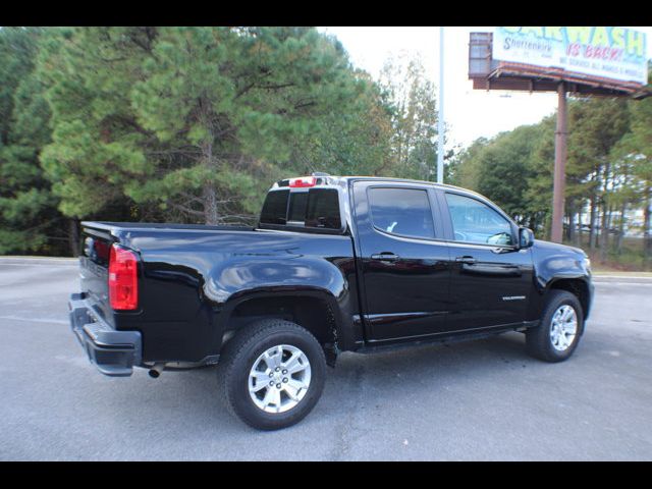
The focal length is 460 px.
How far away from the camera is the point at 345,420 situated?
352cm

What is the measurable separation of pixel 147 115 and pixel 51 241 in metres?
12.5

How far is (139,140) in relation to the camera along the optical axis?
13867mm

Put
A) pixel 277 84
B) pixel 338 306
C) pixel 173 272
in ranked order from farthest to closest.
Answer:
pixel 277 84 → pixel 338 306 → pixel 173 272

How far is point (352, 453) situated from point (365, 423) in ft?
1.56

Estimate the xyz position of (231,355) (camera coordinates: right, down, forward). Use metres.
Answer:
(-0.66, 0.78, 3.21)

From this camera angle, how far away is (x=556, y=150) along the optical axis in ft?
56.3

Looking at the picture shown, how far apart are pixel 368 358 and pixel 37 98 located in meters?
17.9

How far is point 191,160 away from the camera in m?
15.6

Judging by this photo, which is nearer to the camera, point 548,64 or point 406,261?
point 406,261

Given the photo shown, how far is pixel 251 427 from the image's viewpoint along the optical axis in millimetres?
3299

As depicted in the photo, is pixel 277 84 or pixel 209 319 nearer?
pixel 209 319

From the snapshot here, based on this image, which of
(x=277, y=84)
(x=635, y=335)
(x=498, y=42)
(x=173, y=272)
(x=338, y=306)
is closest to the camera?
(x=173, y=272)

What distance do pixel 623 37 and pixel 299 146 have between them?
13.0 m

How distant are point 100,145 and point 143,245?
11408 millimetres

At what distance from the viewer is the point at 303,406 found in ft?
11.2

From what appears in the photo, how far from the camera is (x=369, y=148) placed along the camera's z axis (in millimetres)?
20938

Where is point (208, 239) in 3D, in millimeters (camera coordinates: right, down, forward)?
(-814, -32, 3164)

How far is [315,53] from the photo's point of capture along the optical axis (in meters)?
13.3

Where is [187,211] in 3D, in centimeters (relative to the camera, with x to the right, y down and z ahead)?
(-475, -114, 1575)

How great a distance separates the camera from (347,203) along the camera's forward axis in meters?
3.82

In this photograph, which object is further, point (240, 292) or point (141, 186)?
point (141, 186)

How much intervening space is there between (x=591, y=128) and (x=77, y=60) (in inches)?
1040
